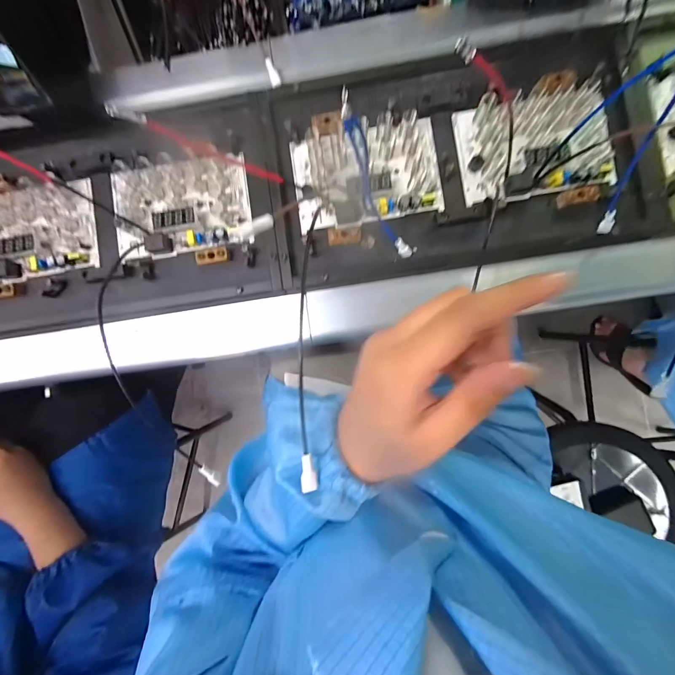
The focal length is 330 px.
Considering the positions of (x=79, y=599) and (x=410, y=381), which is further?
(x=79, y=599)

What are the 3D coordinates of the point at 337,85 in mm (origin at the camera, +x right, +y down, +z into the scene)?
(0, -243, 314)

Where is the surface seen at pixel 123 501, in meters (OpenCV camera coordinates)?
(-0.343, 0.263, 0.522)

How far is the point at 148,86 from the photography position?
1.027ft

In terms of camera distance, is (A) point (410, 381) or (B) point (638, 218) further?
(B) point (638, 218)

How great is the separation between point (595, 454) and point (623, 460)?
0.047 metres

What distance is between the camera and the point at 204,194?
0.322m

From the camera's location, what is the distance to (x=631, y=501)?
0.581 meters

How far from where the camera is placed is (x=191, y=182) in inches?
12.64

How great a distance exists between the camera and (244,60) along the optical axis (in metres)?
0.315

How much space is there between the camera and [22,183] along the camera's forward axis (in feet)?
1.044

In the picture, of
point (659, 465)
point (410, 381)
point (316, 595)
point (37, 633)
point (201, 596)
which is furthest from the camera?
point (659, 465)

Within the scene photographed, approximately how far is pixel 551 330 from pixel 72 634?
4.024ft

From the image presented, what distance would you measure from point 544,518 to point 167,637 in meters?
0.253

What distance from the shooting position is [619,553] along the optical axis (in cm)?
19.1

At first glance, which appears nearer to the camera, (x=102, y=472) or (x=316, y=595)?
(x=316, y=595)

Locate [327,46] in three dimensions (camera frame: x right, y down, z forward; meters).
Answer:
(-0.010, -0.281, 0.314)

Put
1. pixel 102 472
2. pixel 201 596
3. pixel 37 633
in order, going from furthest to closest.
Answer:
pixel 102 472, pixel 37 633, pixel 201 596

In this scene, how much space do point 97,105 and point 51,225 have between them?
5.05 inches

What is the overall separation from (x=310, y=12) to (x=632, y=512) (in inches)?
34.33

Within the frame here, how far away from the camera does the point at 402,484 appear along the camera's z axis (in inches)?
10.09

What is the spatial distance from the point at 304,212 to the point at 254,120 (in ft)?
0.330

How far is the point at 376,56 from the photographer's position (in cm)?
31.4
